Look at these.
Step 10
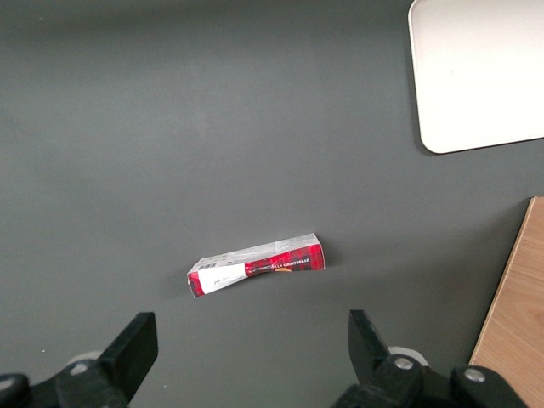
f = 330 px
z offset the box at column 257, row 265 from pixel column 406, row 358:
15.3 inches
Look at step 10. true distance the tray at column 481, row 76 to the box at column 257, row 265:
19.7 inches
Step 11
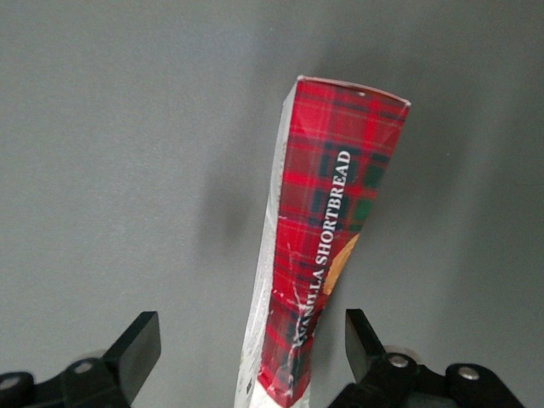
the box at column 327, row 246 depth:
4.4 inches
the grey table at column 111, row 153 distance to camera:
8.1 inches
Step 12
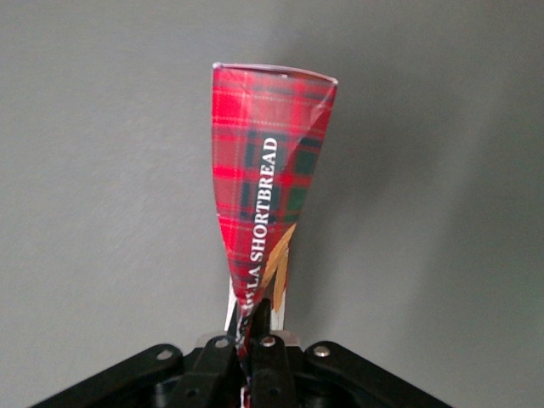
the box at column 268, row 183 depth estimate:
4.5 inches
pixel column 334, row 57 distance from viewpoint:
8.9 inches
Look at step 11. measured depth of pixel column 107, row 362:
4.4 inches
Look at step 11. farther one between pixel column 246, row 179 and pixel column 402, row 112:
pixel column 246, row 179
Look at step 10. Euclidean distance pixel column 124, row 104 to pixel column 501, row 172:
26.6 inches
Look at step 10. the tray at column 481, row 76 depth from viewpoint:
22.2 inches
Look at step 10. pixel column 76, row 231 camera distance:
23.6 inches
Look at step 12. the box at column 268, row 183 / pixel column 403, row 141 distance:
6.6 inches
